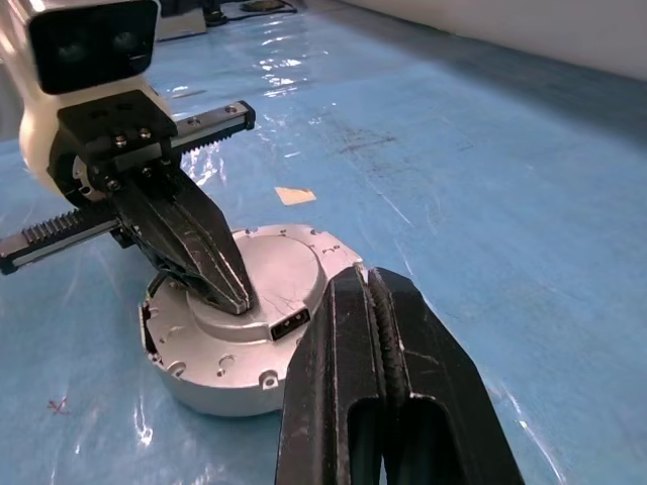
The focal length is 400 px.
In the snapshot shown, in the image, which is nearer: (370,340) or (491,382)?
(370,340)

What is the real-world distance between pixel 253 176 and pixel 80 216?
0.17 meters

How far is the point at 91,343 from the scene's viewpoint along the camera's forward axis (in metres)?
0.20

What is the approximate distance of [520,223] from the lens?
0.834 feet

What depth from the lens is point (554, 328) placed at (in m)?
0.19

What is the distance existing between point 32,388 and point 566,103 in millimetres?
479

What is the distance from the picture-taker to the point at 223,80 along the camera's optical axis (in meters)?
0.54

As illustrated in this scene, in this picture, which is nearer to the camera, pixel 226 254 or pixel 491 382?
pixel 226 254

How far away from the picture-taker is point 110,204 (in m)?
0.15

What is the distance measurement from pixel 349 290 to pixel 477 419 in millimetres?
34

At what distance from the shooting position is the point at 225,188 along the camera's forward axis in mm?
311

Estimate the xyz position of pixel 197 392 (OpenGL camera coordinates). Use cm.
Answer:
(-4.4, -5.4, -14.5)

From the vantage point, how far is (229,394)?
5.54 inches

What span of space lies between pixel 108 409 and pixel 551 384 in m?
0.19

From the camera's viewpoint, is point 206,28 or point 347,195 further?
point 206,28

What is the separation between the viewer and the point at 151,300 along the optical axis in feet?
0.56

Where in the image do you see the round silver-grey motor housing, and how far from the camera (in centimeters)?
(235,333), 14.8 centimeters

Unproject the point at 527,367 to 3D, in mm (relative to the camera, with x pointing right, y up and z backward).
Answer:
(92, -55, -175)
